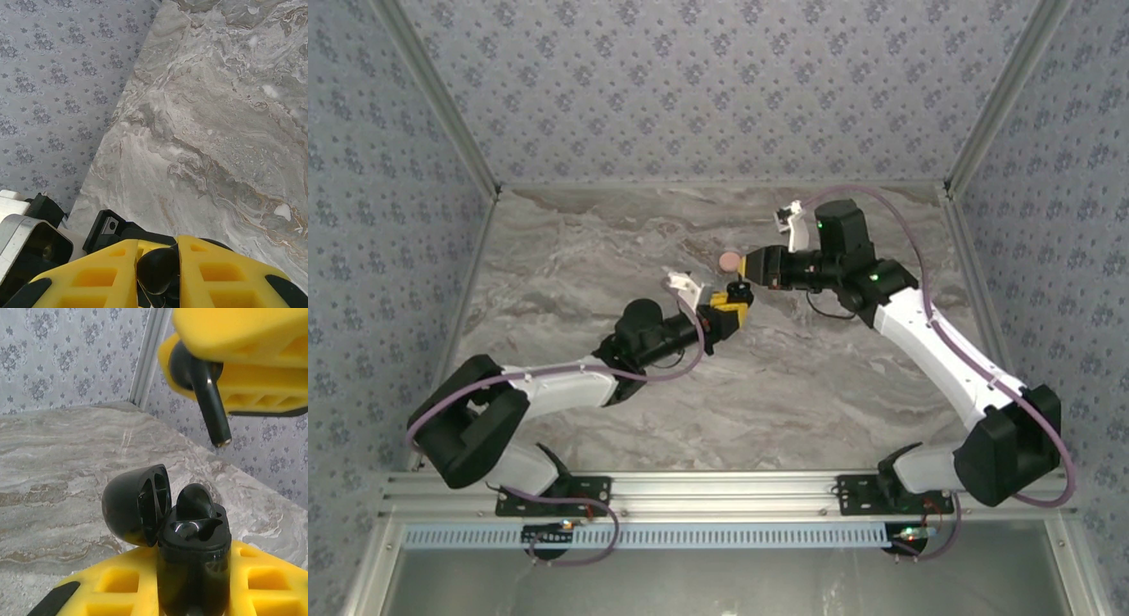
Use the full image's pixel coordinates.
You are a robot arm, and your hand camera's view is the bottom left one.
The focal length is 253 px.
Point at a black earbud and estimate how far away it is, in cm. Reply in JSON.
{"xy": [211, 407], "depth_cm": 6.5}
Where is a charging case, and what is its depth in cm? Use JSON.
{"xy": [193, 564], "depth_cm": 6.1}
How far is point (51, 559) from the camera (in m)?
0.28
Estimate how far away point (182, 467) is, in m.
0.55
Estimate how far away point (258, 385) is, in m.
0.09
